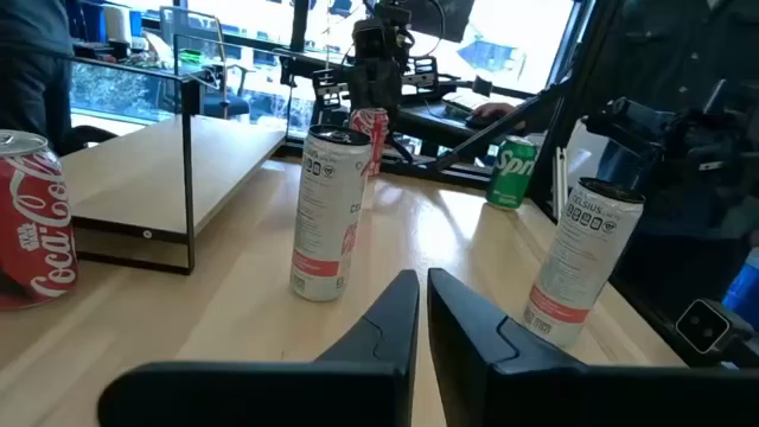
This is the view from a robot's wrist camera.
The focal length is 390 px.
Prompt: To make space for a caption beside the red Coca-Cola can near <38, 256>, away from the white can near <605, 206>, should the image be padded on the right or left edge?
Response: Left

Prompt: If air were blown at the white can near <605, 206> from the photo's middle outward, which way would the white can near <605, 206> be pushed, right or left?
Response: Right

